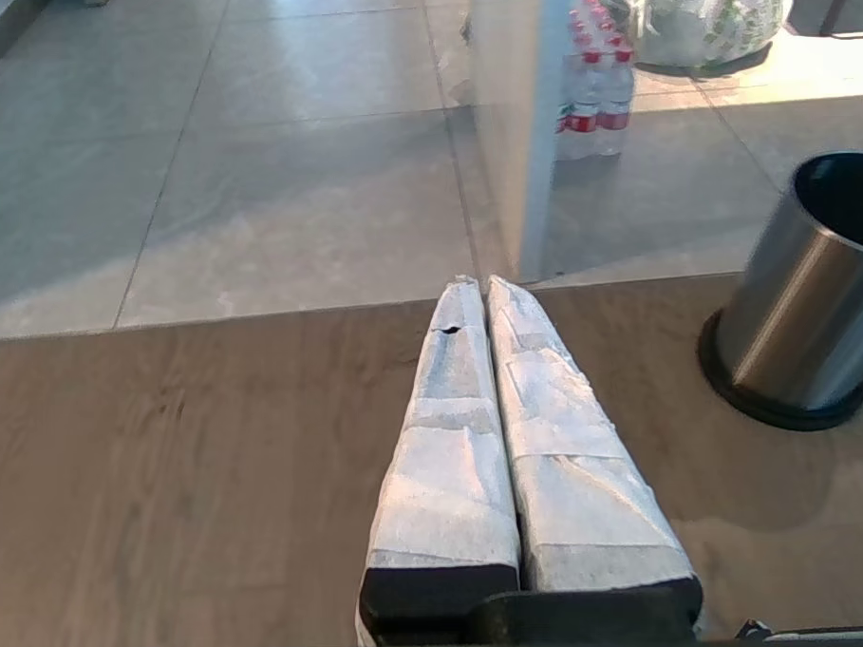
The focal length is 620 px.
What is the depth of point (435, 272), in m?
1.073
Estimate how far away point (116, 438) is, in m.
0.870
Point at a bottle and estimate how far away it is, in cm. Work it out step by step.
Pixel: (620, 77)
Edge pixels: (608, 155), (624, 48)
Size in the image = sqrt((624 - 608)^2 + (155 - 48)^2) = 108 px
Physical size: about 20.5 cm
Distance = focal length * physical size / size in the image = 620 * 20.5 / 108 = 117.7 cm
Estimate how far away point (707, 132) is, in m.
1.336
